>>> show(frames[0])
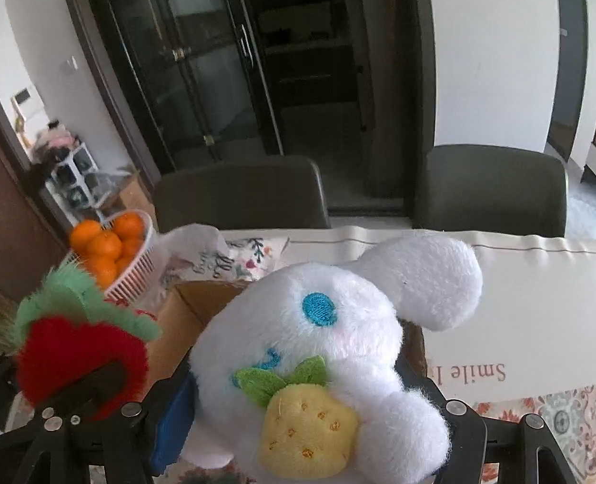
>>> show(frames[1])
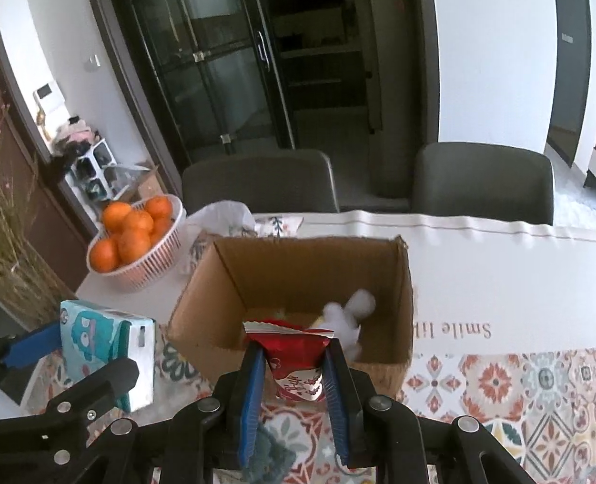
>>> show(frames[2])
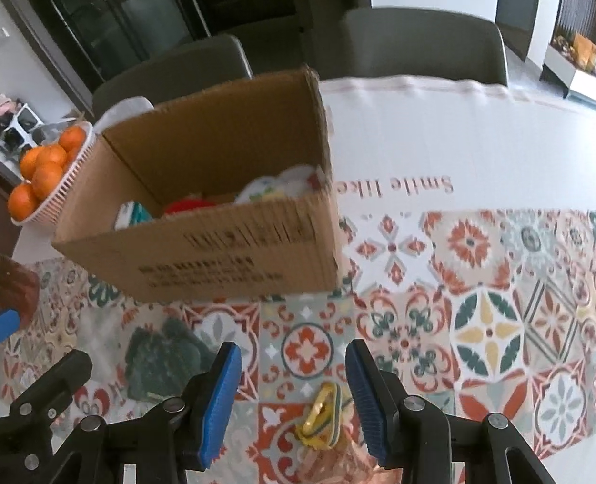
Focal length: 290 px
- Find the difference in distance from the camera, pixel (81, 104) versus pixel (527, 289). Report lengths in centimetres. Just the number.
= 96.1
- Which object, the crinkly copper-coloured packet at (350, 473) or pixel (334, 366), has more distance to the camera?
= pixel (334, 366)
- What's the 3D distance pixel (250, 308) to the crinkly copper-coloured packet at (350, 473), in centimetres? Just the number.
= 18.8
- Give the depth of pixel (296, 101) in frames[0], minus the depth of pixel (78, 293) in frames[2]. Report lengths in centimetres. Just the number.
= 256.4
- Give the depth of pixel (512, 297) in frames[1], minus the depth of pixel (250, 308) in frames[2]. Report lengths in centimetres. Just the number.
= 8.6
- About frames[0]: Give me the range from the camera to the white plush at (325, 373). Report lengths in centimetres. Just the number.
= 6.8
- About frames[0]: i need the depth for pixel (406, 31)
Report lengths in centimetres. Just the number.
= 101.4
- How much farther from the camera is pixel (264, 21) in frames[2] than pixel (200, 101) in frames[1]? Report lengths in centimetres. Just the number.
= 76.0
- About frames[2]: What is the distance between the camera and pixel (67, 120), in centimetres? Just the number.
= 118.8
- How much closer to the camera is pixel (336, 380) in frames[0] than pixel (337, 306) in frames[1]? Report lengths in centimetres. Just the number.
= 25.7
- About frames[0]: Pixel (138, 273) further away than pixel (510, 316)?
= Yes.
